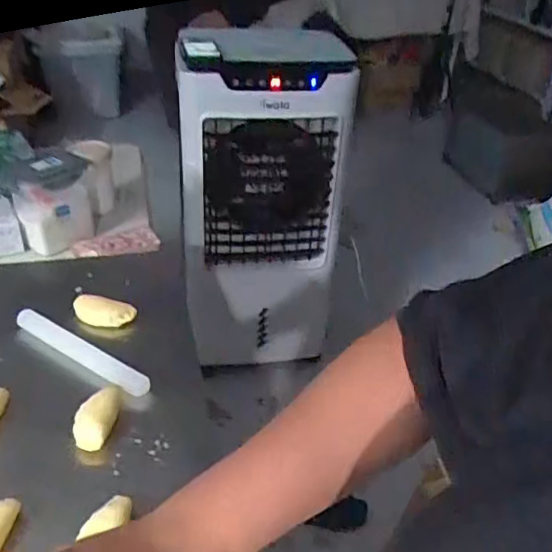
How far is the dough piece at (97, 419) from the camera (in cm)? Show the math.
Edges: (112, 385), (81, 450)
Real span ≈ 8.0 cm
Apparent span = √((112 - 81)² + (450 - 385)²) = 72 px
Focal length ≈ 580 px
Depth = focal length × real span / apparent span = 580 × 8.0 / 72 = 64.4 cm
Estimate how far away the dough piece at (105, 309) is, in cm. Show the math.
Edges: (72, 304), (134, 319)
Real span ≈ 8.7 cm
Apparent span = √((134 - 72)² + (319 - 304)²) = 64 px
Depth = focal length × real span / apparent span = 580 × 8.7 / 64 = 78.8 cm
